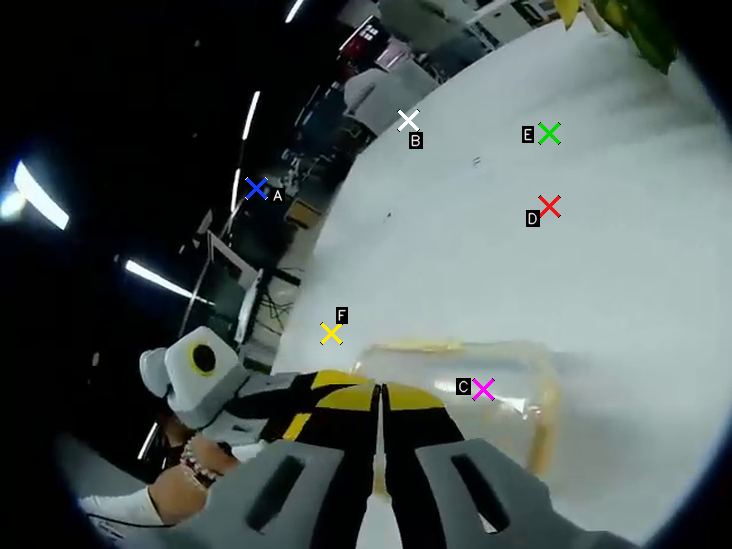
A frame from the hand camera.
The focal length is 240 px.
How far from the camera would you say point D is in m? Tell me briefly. Maybe 0.190 meters.
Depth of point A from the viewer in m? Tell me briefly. I'd estimate 5.026 meters.
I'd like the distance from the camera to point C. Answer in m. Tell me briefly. I'd say 0.178 meters.
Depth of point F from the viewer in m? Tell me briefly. Looks like 0.470 meters.
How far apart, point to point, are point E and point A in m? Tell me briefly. Around 6.043 meters, point to point.
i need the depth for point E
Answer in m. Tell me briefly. It's about 0.210 meters away.
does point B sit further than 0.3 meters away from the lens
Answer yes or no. yes
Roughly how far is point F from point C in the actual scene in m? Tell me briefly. ~0.344 meters
